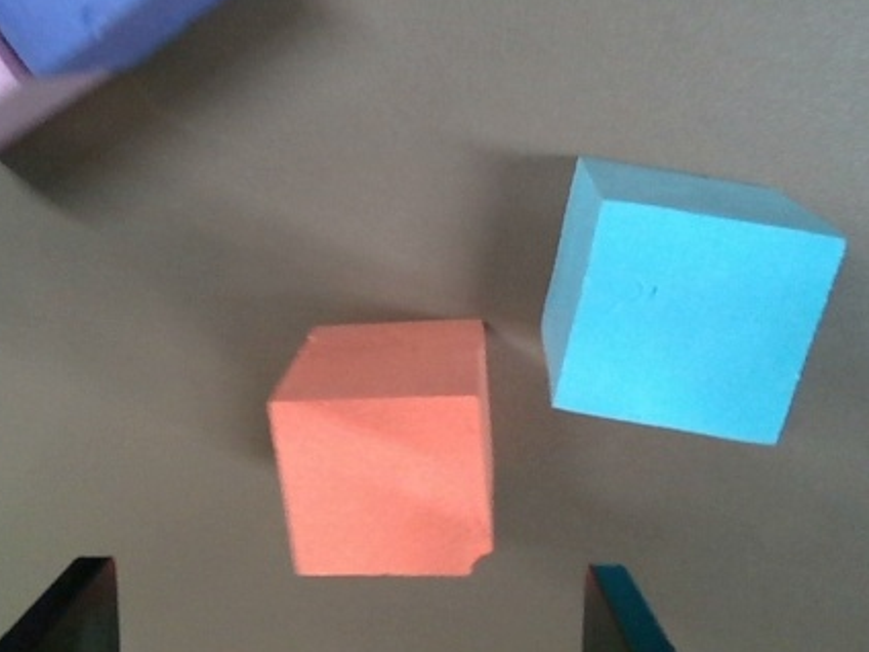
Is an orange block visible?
Yes.
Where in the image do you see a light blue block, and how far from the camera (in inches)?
(x=689, y=304), 8 inches
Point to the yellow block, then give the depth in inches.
No yellow block in view, so I can't say.
